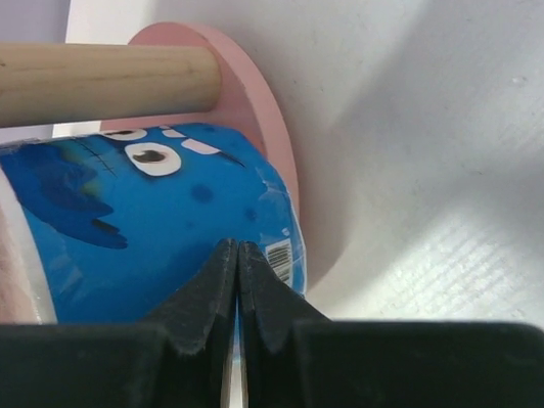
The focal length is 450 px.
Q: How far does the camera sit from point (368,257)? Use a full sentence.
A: In camera coordinates, point (368,257) has a depth of 7.7 in.
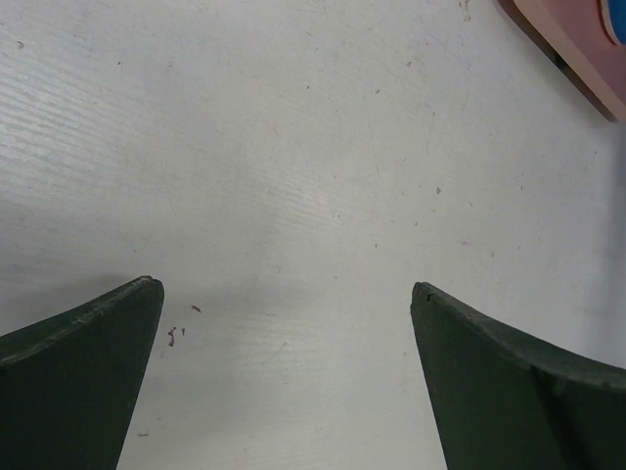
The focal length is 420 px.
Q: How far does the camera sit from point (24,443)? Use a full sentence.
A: In camera coordinates, point (24,443) has a depth of 2.9 in.
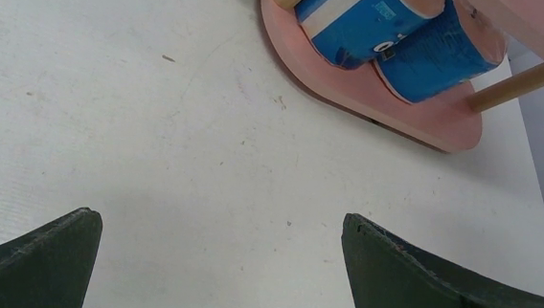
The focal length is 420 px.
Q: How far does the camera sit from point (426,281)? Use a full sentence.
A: In camera coordinates, point (426,281) has a depth of 3.4 in.
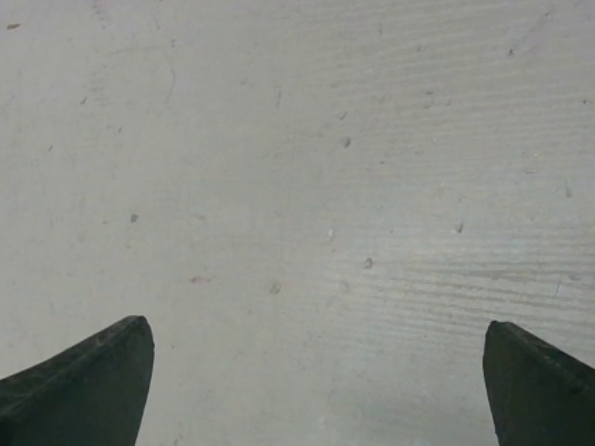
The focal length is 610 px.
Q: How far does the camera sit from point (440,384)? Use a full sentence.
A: In camera coordinates, point (440,384) has a depth of 8.3 in.
